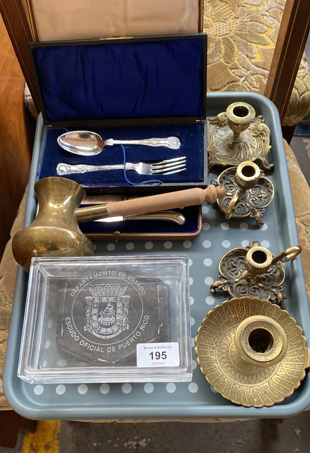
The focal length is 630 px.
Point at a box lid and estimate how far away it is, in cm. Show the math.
Position in the image: (123, 81)
Opposite edges: (37, 82), (206, 78)
Size in pixels = sqrt((206 - 37)**2 + (82 - 78)**2) = 169 px
Actual size ~ 19.9 cm
Distance = focal length * actual size / size in pixels = 630 * 19.9 / 169 = 74.2 cm
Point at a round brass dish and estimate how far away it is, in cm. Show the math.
Position in the image: (252, 351)
Opposite edges: (205, 318), (298, 385)
Size in pixels = sqrt((298 - 205)**2 + (385 - 318)**2) = 115 px
Actual size ~ 11.5 cm
Distance = focal length * actual size / size in pixels = 630 * 11.5 / 115 = 63.0 cm
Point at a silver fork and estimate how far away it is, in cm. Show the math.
Position in the image: (137, 167)
Opposite edges: (56, 169), (185, 166)
Size in pixels = sqrt((185 - 56)**2 + (169 - 166)**2) = 129 px
Actual size ~ 15.1 cm
Distance = focal length * actual size / size in pixels = 630 * 15.1 / 129 = 73.7 cm
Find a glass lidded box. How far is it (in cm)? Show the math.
Position in the image: (107, 320)
Opposite edges: (23, 328), (189, 313)
Size in pixels = sqrt((189 - 23)**2 + (328 - 313)**2) = 167 px
Actual size ~ 16.8 cm
Distance = focal length * actual size / size in pixels = 630 * 16.8 / 167 = 63.4 cm
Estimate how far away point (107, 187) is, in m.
0.71
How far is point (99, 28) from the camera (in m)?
0.71
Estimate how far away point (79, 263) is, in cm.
65.1
